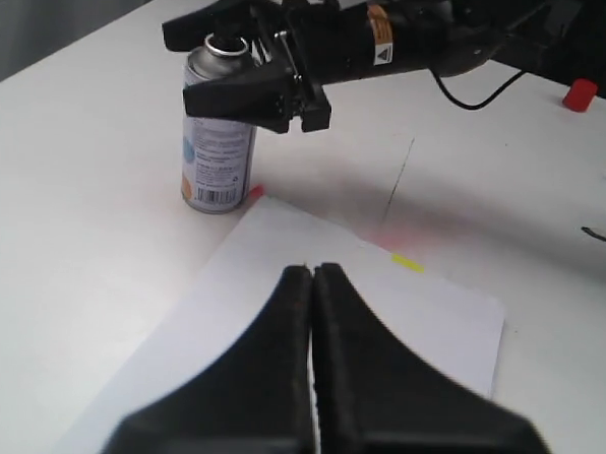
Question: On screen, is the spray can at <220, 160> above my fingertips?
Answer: Yes

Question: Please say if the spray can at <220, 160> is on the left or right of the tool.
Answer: Left

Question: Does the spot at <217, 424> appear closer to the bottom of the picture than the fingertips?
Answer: Yes

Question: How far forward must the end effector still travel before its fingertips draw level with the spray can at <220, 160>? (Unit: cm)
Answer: 27.9 cm

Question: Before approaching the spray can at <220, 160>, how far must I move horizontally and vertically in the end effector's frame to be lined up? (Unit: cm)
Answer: 7.2 cm left, then 4.8 cm down

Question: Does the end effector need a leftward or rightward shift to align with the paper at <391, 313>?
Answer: Right

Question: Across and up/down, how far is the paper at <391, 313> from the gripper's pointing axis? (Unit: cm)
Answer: 6.5 cm right, then 16.3 cm down

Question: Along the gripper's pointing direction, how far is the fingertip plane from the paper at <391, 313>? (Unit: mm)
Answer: 239 mm

